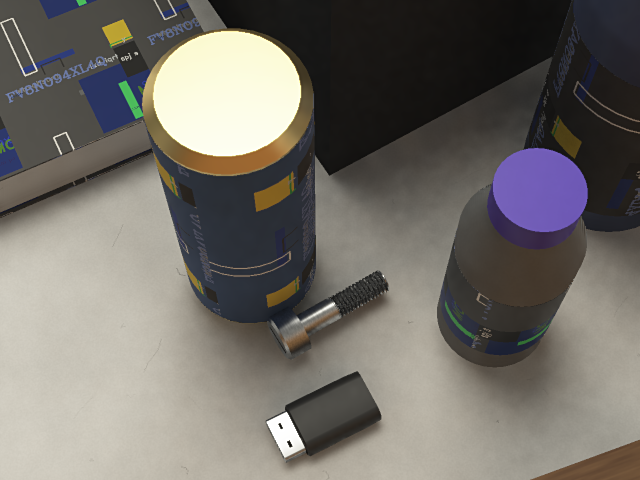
Prompt: How much further from the camera does the bolt located at <322, 314> appear to be than the bottle located at <514, 258>? Round it.
Response: Around 7 cm

Prompt: How much further from the camera does the plug located at <324, 417> appear to be than the can located at <237, 168>? Round it.
Response: Around 9 cm

Prompt: How much further from the camera does the surface at <438, 234> appear to be than the surface at <230, 30>? Round it.
Response: Around 12 cm

Prompt: How much further from the camera does the surface at <40, 42> appear to be than the surface at <543, 172>? Round it.
Response: Around 12 cm

